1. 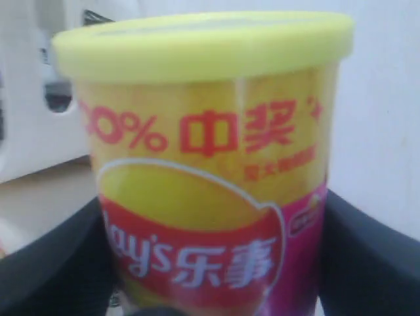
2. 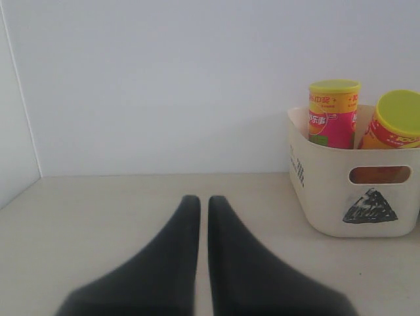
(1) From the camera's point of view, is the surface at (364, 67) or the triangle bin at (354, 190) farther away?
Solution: The surface at (364, 67)
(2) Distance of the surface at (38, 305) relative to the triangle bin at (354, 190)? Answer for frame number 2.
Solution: 15.2 in
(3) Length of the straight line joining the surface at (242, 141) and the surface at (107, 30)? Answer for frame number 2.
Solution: 12.6 in
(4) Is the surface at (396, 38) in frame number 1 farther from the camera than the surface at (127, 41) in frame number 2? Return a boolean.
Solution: False
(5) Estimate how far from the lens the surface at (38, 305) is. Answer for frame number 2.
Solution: 14.4 in
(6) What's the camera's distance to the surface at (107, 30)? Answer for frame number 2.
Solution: 22.6 in
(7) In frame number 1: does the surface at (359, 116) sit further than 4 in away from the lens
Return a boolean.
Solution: True
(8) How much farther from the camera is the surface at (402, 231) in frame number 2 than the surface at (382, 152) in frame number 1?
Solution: 7.3 in
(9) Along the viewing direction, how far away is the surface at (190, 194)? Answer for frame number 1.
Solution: 2.8 in
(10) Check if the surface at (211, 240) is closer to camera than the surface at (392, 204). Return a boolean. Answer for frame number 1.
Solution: True
